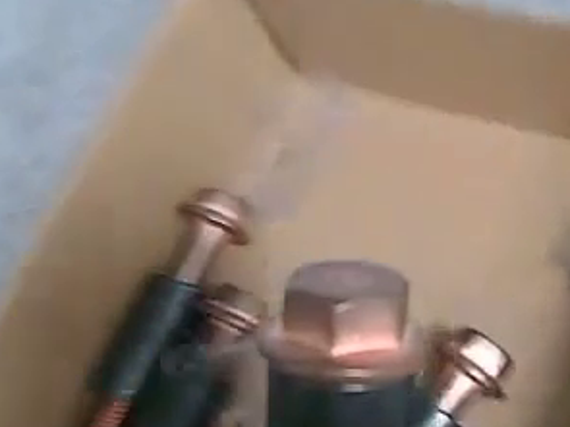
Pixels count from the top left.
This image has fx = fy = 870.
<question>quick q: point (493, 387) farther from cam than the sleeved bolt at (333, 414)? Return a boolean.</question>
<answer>True</answer>
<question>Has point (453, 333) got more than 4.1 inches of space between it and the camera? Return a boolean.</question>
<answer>True</answer>
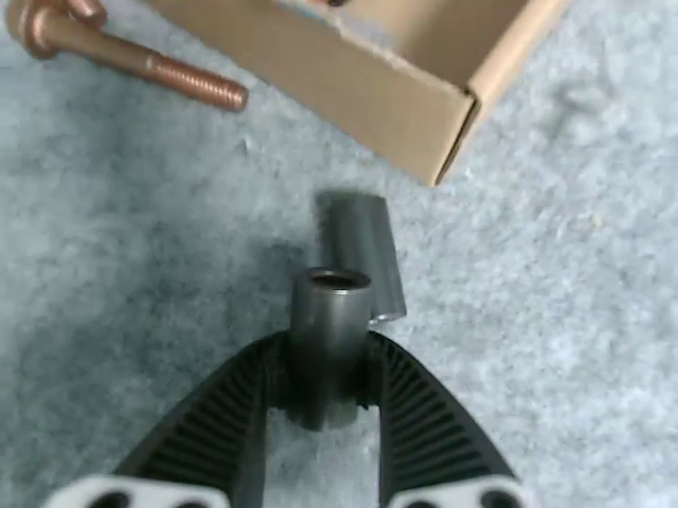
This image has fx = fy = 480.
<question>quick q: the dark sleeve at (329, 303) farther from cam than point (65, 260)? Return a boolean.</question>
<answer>False</answer>
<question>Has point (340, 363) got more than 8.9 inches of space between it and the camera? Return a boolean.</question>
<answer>False</answer>
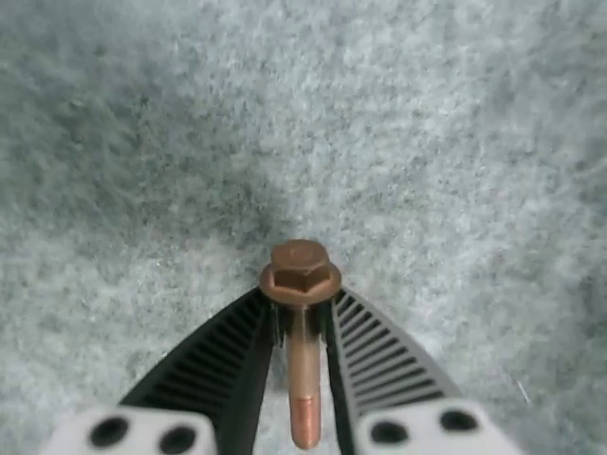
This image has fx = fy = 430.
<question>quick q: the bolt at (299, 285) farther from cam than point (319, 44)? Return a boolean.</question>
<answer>False</answer>
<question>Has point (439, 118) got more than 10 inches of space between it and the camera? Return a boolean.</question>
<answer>False</answer>
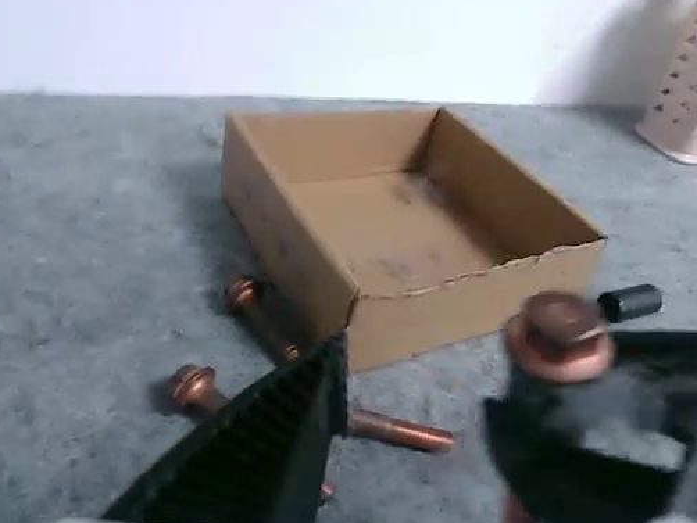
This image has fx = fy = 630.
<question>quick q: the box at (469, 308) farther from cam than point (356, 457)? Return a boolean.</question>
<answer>True</answer>
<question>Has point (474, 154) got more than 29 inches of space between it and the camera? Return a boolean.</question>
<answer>False</answer>
